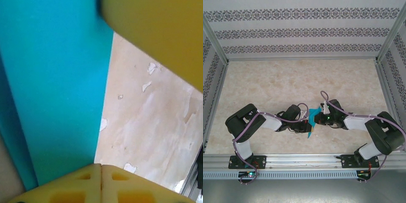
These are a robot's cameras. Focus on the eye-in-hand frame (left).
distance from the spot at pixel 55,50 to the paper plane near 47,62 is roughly 0.4 centimeters
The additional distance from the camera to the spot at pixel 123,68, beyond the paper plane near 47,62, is 4.7 centimeters.
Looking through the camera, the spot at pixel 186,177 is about 23.8 centimeters away.
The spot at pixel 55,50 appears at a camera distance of 5.9 centimeters.
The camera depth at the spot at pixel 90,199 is 6.8 centimeters.
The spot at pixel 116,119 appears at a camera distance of 11.0 centimeters.
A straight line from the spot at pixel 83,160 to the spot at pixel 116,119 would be 2.9 centimeters long.
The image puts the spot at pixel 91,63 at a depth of 7.1 centimeters.
